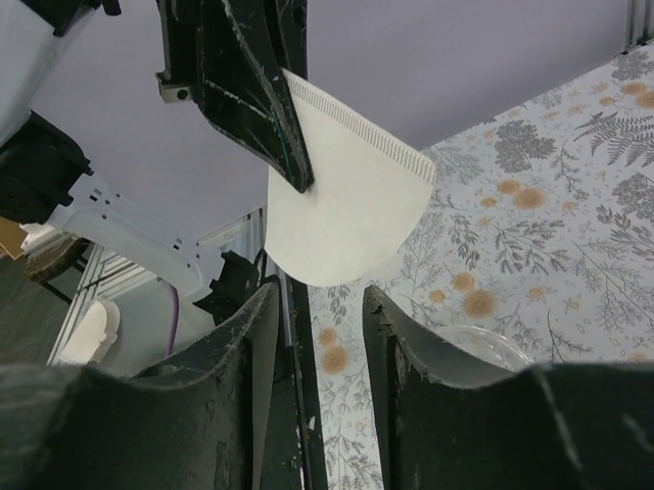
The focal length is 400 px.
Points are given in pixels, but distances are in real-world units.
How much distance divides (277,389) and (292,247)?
380 mm

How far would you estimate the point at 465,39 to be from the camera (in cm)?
67.7

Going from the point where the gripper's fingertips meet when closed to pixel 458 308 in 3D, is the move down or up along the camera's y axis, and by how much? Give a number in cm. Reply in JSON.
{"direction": "down", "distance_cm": 6.2}

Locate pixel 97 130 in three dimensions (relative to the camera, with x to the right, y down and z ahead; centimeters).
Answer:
(-40.1, -20.5, 69.9)

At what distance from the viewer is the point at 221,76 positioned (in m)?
0.210

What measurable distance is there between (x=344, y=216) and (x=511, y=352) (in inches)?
13.97

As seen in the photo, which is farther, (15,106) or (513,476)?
(15,106)

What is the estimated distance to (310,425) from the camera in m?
0.503

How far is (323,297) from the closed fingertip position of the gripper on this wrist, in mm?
478

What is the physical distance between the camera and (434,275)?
1.828ft

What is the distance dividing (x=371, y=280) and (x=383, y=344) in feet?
1.674

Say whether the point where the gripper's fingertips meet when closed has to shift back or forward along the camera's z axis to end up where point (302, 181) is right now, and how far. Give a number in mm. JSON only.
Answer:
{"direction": "forward", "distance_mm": 43}

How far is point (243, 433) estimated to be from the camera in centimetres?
8.3

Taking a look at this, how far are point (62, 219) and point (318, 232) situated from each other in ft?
1.145

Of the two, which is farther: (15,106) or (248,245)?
(248,245)

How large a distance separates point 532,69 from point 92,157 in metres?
0.828

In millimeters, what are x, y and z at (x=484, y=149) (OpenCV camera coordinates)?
(268, -163, 669)

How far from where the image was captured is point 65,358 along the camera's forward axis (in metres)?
0.788

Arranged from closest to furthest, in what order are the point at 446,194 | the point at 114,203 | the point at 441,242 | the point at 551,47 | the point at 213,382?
the point at 213,382 < the point at 114,203 < the point at 441,242 < the point at 446,194 < the point at 551,47

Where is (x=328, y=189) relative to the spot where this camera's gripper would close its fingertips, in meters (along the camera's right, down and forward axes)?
(0.004, -0.044, 0.039)

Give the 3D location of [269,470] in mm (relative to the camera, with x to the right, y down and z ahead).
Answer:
(-68, 272, 484)

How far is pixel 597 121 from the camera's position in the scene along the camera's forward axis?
0.597m

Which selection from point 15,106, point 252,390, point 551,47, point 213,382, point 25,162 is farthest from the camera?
point 551,47

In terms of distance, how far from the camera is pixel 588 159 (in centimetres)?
56.1

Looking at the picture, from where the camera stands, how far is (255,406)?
0.319 ft

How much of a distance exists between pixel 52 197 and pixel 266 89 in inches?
13.23
